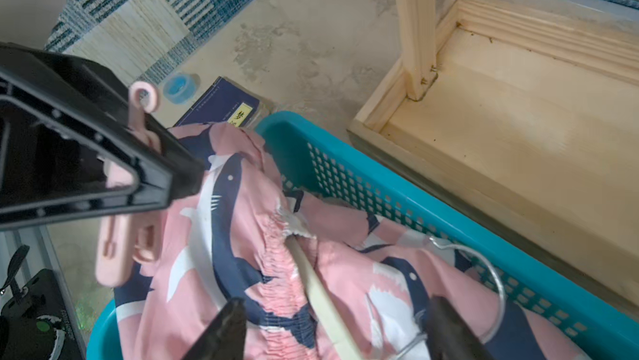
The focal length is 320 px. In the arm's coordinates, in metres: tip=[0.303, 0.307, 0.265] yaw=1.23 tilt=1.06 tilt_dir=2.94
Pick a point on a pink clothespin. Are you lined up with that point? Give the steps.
Pink clothespin: pixel (115, 249)
Going straight down, the gripper lands at: (385, 342)
Error right in the image: about -0.099 m
Error up in the image: about 0.028 m
Image right, in the arm's axes = (cos(yaw), sin(yaw)) = (cos(1.23), sin(1.23)) = (0.334, 0.942)
Image up, in the arm's axes = (-sin(yaw), cos(yaw)) = (-0.942, 0.334)
Move = error right * image right + error up * image up = -0.099 * (0.334, 0.942) + 0.028 * (-0.942, 0.334) = (-0.059, -0.084) m
New position = tip + move = (0.303, 0.307) + (-0.059, -0.084) = (0.244, 0.223) m
Distance to move = sqrt((-0.059)^2 + (-0.084)^2) = 0.103 m
Lined up (within 0.02 m)? 0.103 >= 0.02, so no
